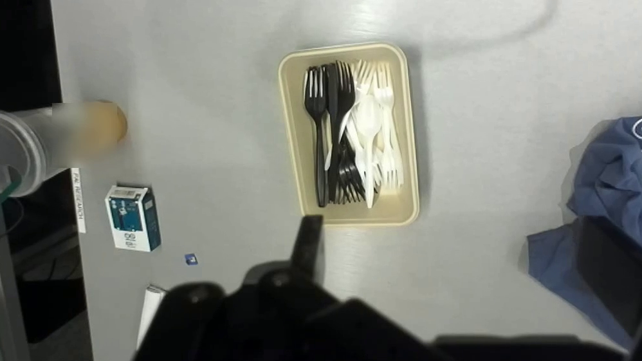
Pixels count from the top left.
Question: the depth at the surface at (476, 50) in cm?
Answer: 52.7

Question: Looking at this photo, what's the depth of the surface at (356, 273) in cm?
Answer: 67.7

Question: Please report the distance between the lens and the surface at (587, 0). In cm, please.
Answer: 47.5

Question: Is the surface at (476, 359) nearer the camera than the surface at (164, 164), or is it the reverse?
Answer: surface at (476, 359)

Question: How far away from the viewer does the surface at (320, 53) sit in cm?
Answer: 54.9

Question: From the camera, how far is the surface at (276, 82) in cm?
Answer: 61.8

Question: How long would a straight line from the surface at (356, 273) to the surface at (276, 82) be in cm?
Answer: 28.8

